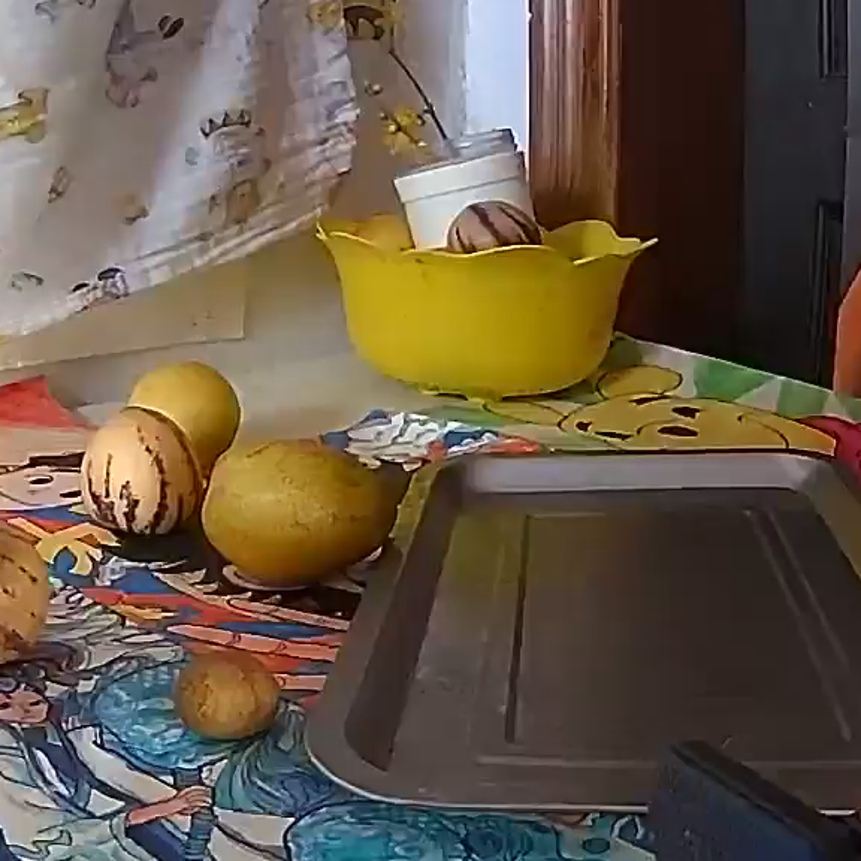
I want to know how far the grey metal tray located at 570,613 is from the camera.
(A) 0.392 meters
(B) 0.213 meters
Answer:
A
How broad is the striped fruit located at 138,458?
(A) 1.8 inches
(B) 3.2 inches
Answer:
A
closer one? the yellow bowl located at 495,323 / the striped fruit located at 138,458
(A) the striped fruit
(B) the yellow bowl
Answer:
A
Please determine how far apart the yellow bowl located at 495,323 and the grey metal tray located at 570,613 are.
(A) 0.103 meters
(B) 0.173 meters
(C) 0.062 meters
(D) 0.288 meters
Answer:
D
